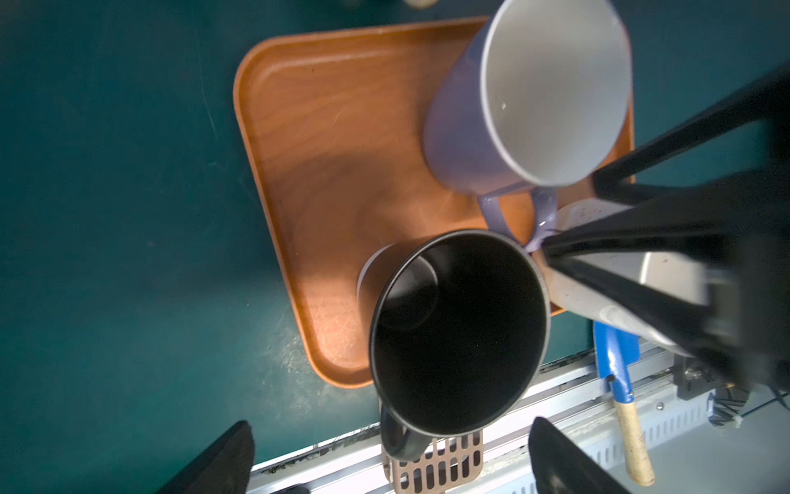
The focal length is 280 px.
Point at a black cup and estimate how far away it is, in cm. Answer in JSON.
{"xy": [457, 333], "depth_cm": 17.9}
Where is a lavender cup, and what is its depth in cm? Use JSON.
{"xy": [461, 141], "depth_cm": 14.8}
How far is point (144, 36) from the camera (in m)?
0.159
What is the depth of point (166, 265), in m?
0.178
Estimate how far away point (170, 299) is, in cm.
18.1
